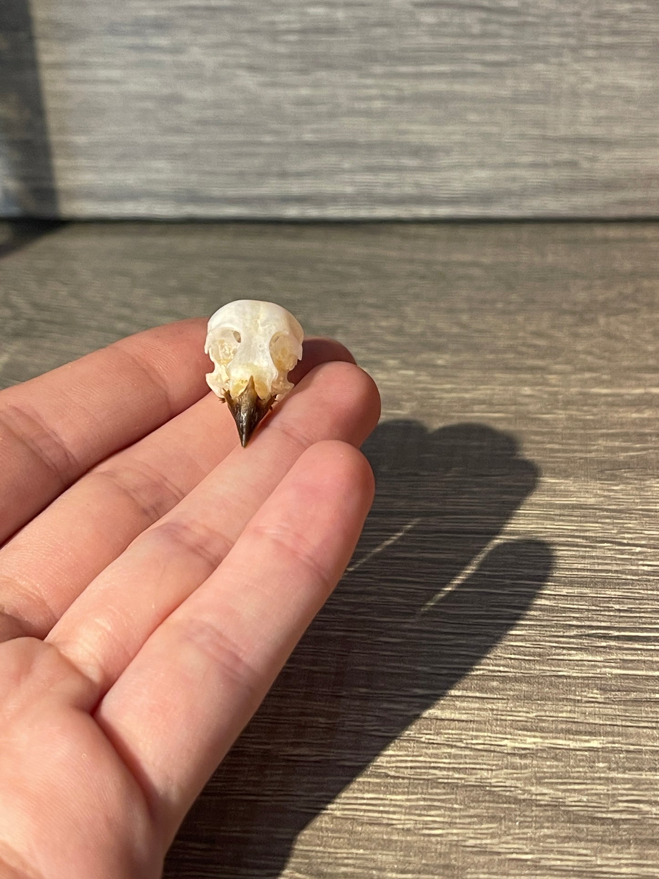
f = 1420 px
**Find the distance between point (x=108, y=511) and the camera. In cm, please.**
Approximately 25.3 cm

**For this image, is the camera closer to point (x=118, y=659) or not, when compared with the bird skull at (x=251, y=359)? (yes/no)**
Yes

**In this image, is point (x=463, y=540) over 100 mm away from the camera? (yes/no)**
Yes

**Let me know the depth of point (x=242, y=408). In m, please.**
Approximately 0.254 m

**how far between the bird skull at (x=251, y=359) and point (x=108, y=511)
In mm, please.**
Approximately 39 mm

